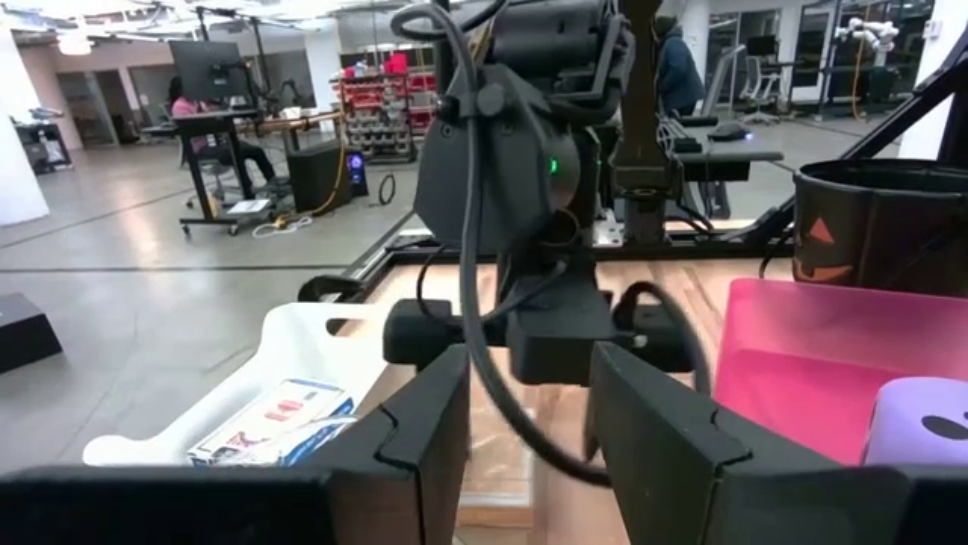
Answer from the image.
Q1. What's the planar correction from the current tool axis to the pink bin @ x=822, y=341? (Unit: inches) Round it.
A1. 11 in right and 6 in down

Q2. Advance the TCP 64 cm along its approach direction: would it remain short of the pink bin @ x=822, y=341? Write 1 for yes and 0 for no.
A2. 0

